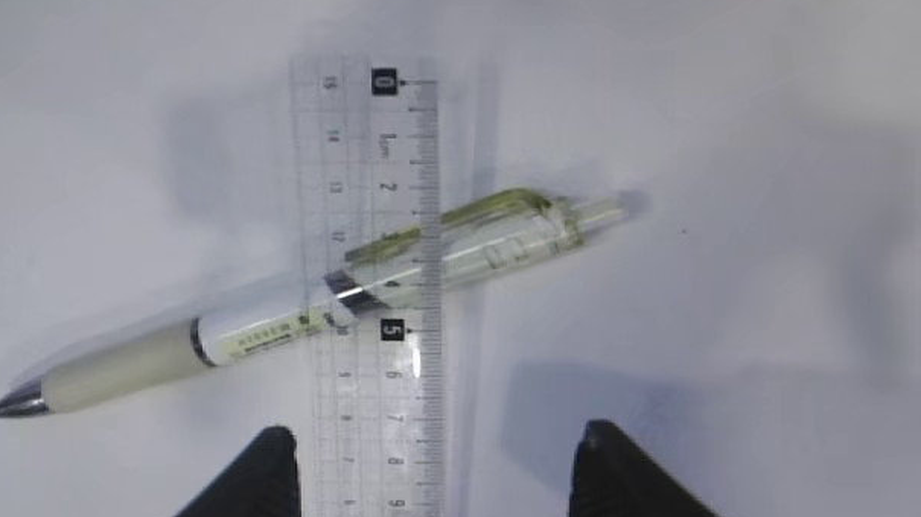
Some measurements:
Operator: How far left or right should I steer the arm to line up with the green pen seen at x=311, y=310? Reply in plain English.
Robot: Approximately 2.5 centimeters left.
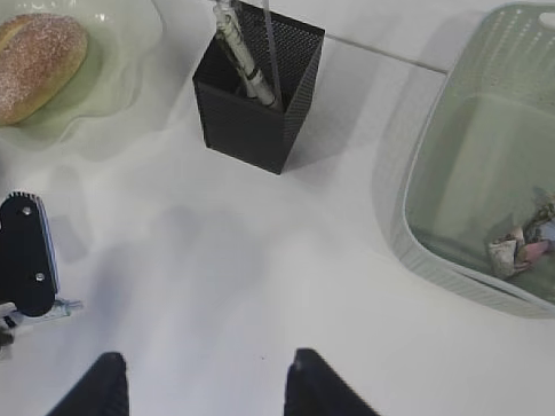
Operator: How far left or right should I steer the arm to line up with the pale green plate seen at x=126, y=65? Reply in plain English.
Robot: Approximately 6.4 centimeters left.
